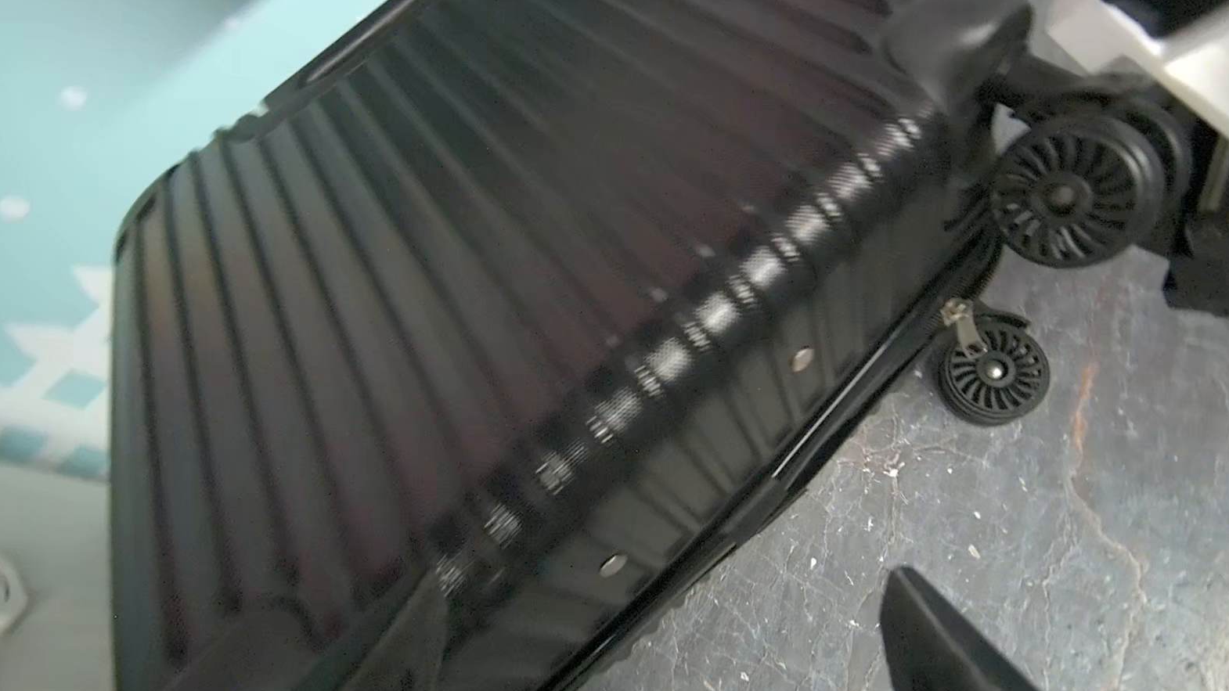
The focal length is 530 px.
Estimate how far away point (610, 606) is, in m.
0.191
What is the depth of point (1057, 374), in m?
0.324
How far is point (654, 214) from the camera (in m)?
0.181
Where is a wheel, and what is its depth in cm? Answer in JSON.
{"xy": [1080, 175], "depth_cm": 18.0}
